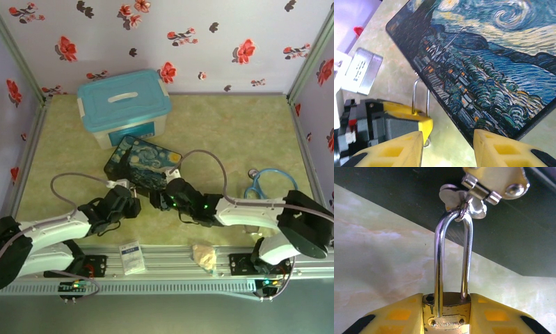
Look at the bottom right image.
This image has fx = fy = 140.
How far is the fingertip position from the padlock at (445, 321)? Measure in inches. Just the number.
0.9
